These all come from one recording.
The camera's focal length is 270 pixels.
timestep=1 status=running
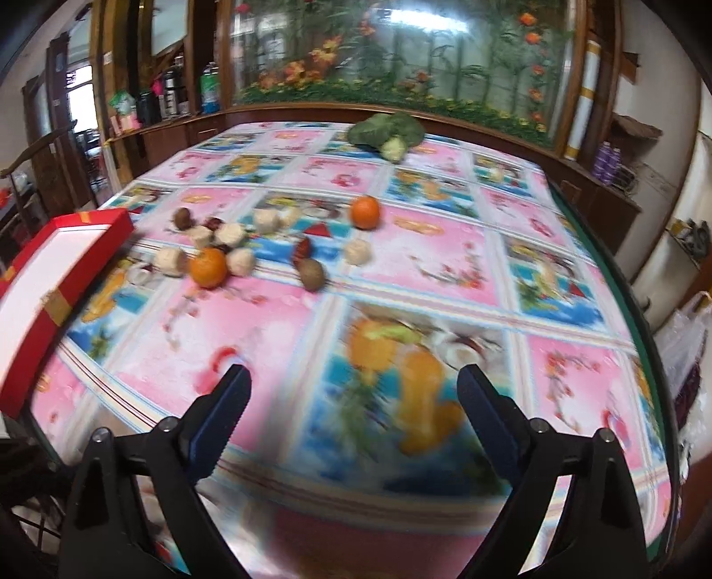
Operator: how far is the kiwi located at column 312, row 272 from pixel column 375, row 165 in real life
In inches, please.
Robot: 12 in
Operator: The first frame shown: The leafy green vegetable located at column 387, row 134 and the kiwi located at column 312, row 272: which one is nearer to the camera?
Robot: the kiwi
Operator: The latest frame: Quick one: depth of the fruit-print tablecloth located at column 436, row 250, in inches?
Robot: 10 in
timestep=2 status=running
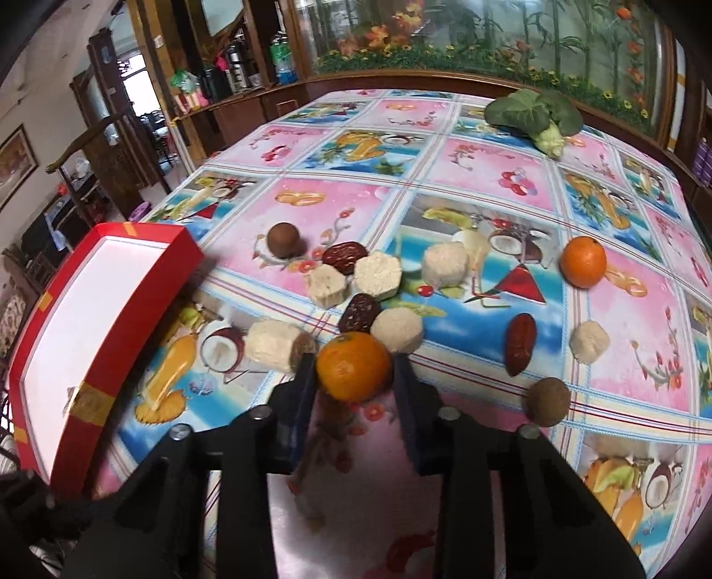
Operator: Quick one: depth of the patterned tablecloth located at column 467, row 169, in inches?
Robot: 9 in
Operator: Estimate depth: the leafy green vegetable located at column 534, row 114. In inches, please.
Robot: 9 in
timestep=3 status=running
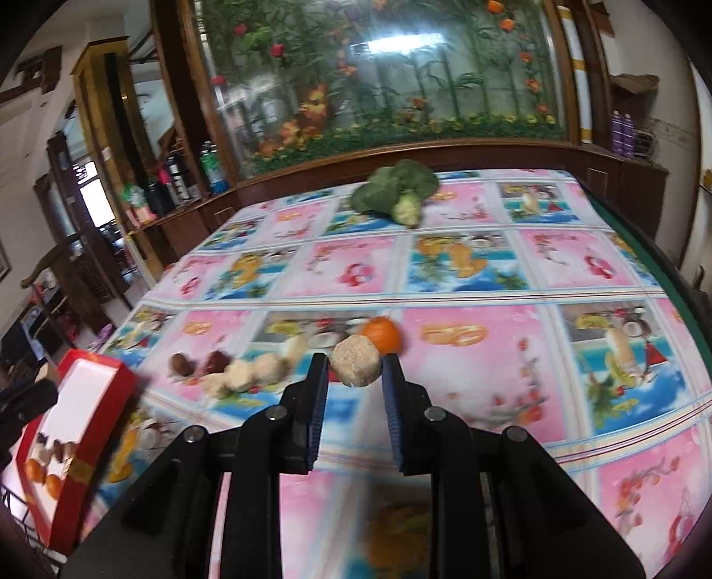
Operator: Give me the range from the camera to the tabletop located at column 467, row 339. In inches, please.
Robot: 8 in
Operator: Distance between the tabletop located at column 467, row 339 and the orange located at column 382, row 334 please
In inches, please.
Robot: 3 in
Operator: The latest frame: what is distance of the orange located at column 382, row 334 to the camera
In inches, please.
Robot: 7 in
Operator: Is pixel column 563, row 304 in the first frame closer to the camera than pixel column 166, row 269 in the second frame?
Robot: no
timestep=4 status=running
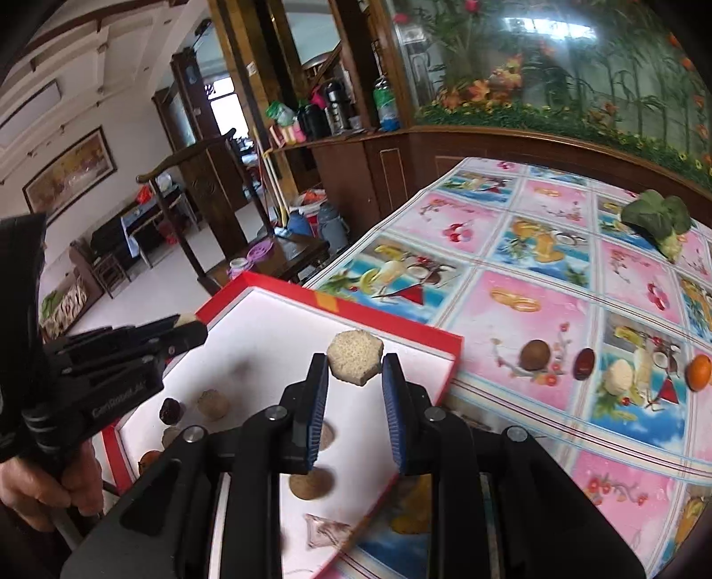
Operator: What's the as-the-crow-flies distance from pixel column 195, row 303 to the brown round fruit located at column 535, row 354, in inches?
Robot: 83 in
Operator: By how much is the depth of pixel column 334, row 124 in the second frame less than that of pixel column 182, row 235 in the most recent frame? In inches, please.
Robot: 21 in
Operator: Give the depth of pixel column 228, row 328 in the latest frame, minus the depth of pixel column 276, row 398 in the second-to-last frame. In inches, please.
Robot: 3 in
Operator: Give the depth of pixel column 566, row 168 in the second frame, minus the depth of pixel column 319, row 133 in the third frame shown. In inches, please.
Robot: -36 in
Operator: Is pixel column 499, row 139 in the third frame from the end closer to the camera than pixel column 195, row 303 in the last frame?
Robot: yes
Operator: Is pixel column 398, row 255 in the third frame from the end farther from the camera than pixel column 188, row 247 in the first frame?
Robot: no
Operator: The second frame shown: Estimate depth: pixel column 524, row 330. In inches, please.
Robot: 4 in
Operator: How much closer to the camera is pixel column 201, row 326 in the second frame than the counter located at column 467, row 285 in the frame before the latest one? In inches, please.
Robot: 3 in
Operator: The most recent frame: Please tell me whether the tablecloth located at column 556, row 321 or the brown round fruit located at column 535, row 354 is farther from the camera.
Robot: the tablecloth
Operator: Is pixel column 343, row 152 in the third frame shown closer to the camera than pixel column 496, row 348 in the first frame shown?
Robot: no
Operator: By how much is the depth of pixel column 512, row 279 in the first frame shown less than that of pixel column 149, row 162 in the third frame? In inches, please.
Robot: 51 in
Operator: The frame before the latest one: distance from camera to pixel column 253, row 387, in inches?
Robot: 8 in
